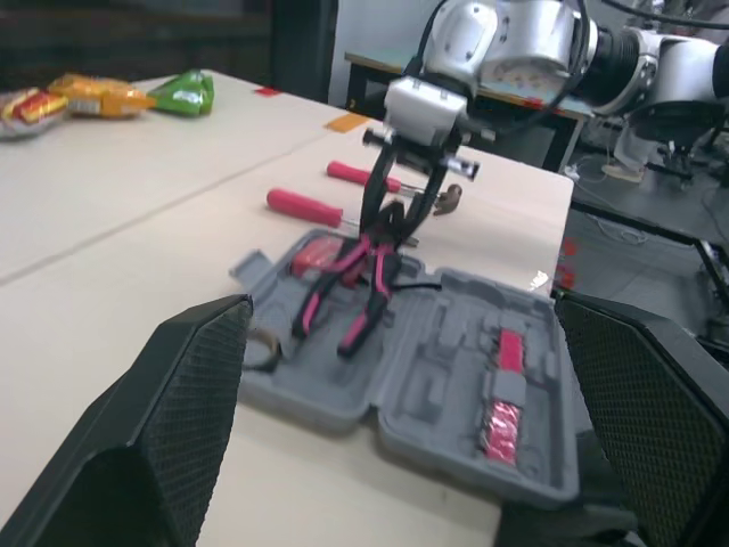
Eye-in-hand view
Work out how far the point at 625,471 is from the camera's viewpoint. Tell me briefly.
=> Around 7.6 centimetres.
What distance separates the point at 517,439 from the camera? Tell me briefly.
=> Approximately 27.3 centimetres.
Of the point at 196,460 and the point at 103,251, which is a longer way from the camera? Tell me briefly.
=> The point at 103,251.
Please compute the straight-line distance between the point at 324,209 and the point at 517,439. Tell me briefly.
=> Around 30.3 centimetres.
